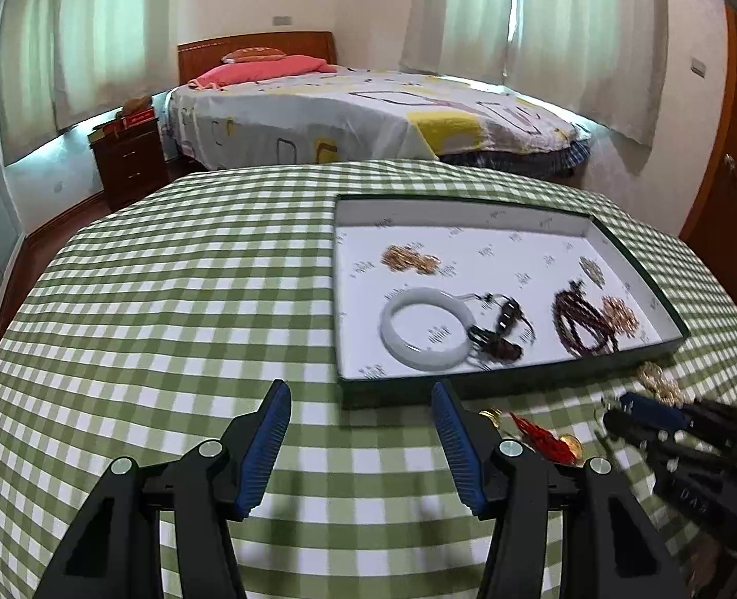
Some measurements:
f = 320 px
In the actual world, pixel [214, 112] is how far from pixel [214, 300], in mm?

1221 millimeters

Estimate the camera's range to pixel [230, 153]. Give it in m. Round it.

1.05 meters

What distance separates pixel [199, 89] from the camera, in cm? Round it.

138 centimeters

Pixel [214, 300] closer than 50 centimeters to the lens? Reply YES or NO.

YES

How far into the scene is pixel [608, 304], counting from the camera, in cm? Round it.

24 centimeters

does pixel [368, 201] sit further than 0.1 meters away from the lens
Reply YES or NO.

YES

